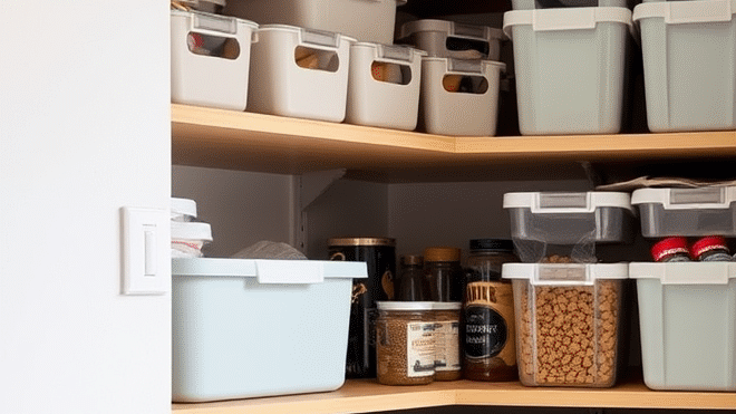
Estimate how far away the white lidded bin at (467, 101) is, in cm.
240.4
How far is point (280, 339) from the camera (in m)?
2.04
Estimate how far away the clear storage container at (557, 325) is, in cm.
230.5
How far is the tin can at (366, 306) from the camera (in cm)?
246.5
